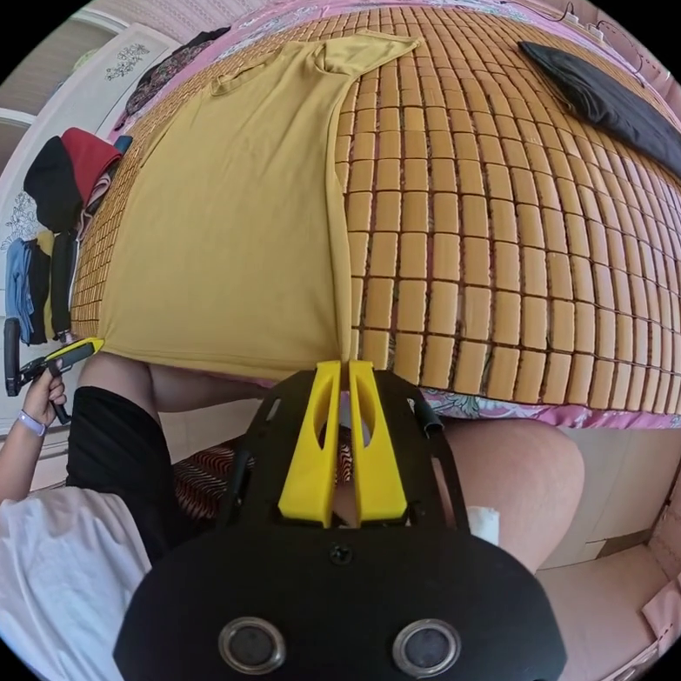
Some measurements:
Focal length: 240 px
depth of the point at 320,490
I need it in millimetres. It's about 59 mm away.
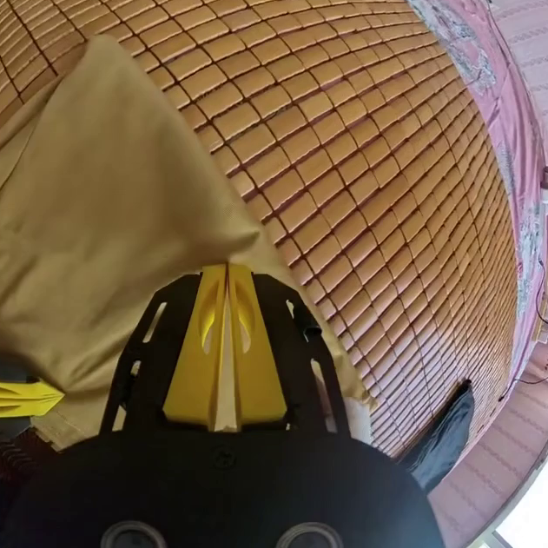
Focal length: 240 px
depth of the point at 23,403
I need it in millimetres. It's about 110 mm away.
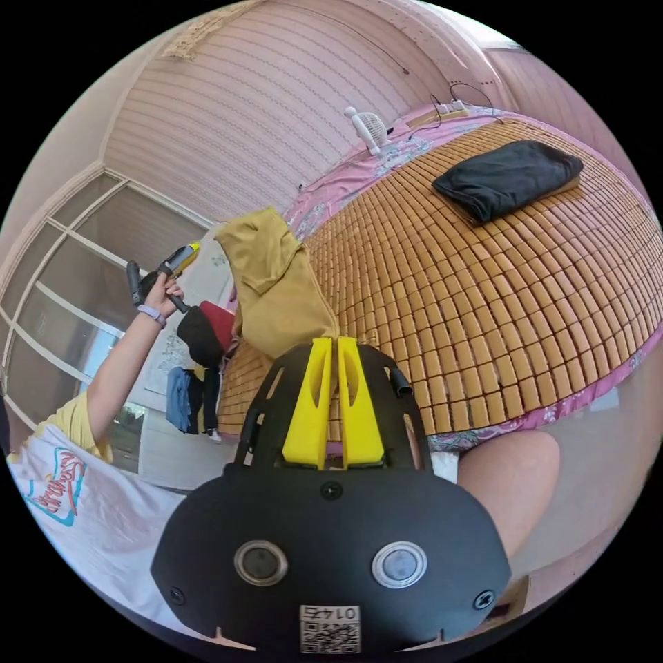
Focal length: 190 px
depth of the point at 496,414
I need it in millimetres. It's about 163 mm away.
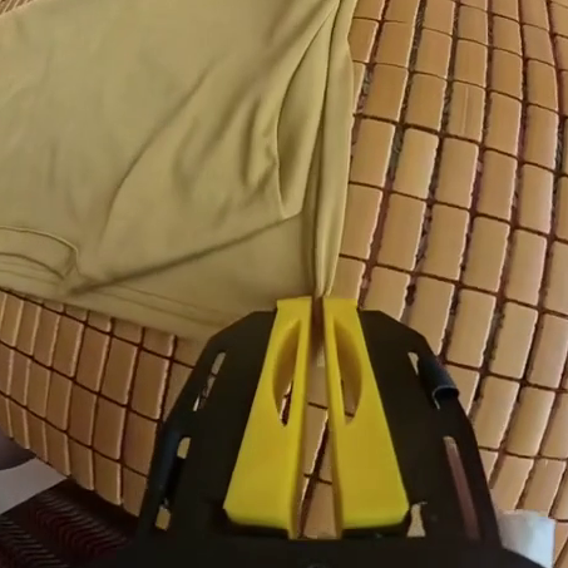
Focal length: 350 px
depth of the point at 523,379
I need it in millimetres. It's about 144 mm away.
